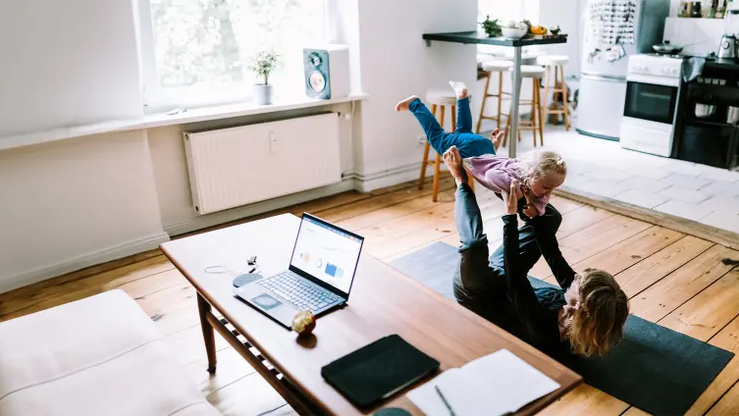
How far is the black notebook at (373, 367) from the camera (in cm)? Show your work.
Endpoints: (320, 373), (440, 364)
True size ≈ 29.8 cm
Apparent size = sqrt((440 - 320)^2 + (373 - 364)^2) = 120 px
Focal length ≈ 690 px
Distance = focal length * true size / apparent size = 690 * 29.8 / 120 = 171.3 cm
